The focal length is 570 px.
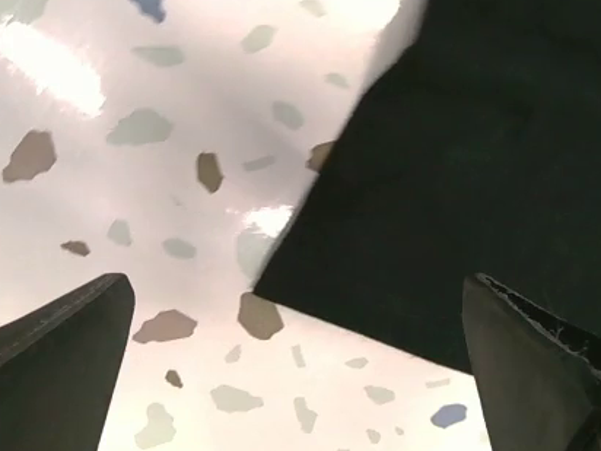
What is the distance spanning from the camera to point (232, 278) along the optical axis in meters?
0.205

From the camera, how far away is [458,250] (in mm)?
212

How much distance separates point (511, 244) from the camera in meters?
0.213

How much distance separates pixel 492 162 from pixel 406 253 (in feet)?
0.148

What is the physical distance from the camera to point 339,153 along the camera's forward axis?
19.2cm

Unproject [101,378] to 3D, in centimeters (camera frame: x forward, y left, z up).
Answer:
(13.2, 4.5, -3.4)

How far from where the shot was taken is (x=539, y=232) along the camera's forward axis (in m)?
0.212

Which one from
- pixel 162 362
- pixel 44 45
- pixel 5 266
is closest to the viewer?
pixel 44 45

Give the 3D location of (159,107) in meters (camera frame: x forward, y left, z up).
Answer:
(0.179, 0.044, 0.037)

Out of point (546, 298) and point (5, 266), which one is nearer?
point (5, 266)

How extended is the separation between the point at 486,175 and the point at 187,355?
0.418 feet

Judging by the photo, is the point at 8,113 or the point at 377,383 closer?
the point at 8,113

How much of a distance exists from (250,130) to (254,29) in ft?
0.104

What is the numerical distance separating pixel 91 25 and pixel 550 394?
15.5 centimetres

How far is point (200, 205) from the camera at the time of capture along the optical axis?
19.3cm

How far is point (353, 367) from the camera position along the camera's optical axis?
226 mm

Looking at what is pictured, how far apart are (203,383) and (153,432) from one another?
0.029m

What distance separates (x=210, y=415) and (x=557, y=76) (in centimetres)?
17.8

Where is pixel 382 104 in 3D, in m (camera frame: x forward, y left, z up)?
(0.187, -0.028, 0.041)

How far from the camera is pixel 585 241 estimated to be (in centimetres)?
21.4

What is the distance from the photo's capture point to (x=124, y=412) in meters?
0.220

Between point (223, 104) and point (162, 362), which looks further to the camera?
point (162, 362)

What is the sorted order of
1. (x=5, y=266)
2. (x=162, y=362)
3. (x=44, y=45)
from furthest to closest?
(x=162, y=362) → (x=5, y=266) → (x=44, y=45)
